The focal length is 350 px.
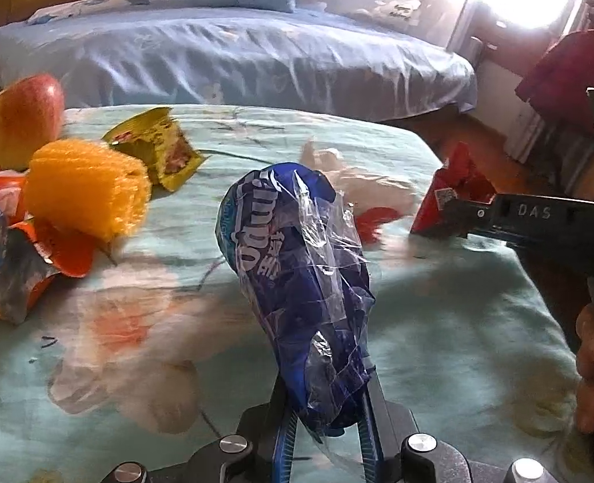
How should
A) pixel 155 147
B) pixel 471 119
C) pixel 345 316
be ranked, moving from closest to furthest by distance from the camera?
pixel 345 316, pixel 155 147, pixel 471 119

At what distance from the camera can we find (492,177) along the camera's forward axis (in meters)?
1.640

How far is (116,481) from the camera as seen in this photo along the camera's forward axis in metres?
0.058

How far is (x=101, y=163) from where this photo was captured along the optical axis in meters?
0.174

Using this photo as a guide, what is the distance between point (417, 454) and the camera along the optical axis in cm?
6.5

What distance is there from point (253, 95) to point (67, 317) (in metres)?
0.493

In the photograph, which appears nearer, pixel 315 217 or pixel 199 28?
pixel 315 217

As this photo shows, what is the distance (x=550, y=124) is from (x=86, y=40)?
7.807 feet

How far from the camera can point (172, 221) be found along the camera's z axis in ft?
0.719

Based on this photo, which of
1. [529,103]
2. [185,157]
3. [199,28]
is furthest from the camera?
[529,103]

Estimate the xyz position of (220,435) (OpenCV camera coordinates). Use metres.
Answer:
(-0.033, 0.077, 0.125)

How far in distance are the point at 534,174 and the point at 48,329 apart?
247.0 centimetres

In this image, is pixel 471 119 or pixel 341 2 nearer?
pixel 341 2

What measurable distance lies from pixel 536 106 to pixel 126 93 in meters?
2.183

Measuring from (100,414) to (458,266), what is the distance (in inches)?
8.97

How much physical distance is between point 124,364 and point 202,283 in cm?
6.1

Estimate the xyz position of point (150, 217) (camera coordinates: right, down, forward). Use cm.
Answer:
(-9.7, -1.8, 21.9)

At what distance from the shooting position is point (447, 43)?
1500 millimetres

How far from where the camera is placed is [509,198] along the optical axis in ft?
0.519

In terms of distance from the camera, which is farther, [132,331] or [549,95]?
[549,95]

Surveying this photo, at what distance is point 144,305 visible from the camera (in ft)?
0.549

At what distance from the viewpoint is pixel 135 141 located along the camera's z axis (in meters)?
0.216

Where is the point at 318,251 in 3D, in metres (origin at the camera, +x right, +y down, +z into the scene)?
(0.007, 0.003, 0.112)
